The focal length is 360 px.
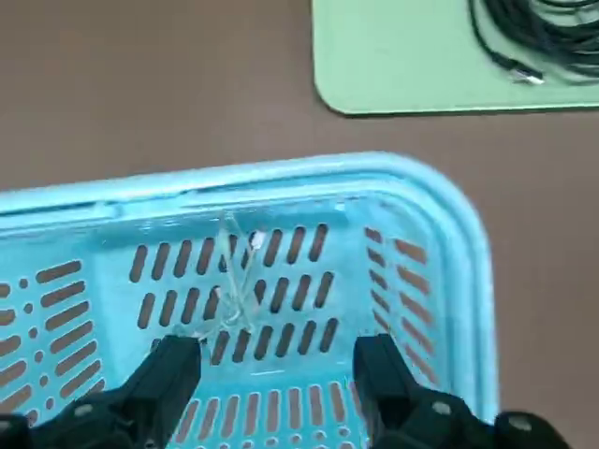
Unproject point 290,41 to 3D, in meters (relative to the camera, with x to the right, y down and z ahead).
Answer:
(-0.011, -0.170, 0.327)

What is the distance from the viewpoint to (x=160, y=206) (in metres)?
0.173

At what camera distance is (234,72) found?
1.079ft

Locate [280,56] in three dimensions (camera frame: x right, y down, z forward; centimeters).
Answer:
(-2.0, -15.7, 32.8)

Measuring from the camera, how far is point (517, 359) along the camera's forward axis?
368mm

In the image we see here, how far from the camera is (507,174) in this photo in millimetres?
346

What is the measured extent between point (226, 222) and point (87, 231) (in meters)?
0.127

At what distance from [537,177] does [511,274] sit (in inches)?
3.86

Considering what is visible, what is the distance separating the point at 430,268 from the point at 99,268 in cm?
30.4

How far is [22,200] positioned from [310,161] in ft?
0.439

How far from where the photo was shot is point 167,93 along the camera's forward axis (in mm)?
329

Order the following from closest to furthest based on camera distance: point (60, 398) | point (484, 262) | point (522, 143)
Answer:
1. point (484, 262)
2. point (60, 398)
3. point (522, 143)

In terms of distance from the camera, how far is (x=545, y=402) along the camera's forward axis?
37.4 cm

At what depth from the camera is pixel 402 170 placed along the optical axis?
0.165 meters

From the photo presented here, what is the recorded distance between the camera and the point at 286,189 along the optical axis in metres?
0.166

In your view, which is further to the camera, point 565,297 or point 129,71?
point 565,297

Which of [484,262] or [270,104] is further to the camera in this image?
[270,104]

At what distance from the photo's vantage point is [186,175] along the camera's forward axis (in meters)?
0.166

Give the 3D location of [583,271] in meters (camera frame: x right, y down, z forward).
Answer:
(0.281, 0.043, 0.359)

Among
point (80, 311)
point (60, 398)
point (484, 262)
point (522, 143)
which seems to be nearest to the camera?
point (484, 262)

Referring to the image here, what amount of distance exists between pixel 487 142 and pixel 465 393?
247 millimetres

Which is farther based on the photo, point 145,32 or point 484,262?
point 145,32

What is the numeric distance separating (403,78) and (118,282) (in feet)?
1.091
